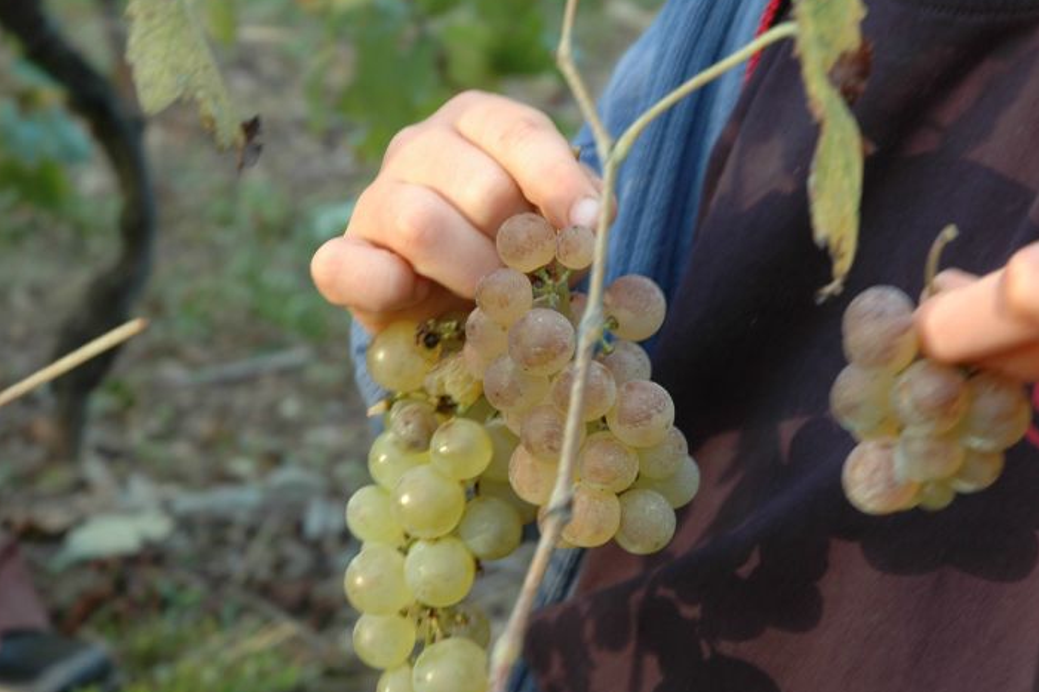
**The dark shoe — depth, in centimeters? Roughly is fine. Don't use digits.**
one hundred eighty-six centimetres

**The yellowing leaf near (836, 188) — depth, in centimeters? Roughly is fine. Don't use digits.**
eighty-one centimetres

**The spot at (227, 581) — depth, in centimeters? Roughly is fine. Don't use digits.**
two hundred eighteen centimetres

